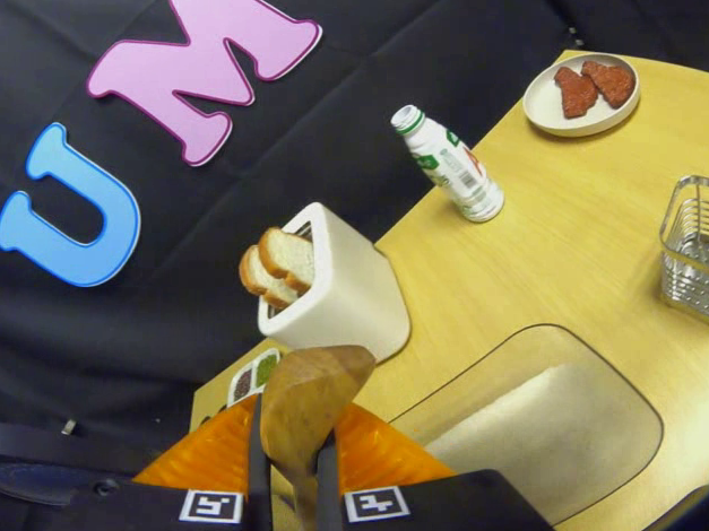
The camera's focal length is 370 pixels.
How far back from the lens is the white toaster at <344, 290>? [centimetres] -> Around 38.9 centimetres
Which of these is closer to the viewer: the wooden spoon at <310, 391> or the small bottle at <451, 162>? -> The wooden spoon
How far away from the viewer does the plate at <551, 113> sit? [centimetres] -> Around 49.0 centimetres
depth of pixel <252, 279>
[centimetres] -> Around 44.0 centimetres
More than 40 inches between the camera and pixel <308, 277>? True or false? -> False
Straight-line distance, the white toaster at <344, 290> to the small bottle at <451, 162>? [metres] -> Around 0.224 metres
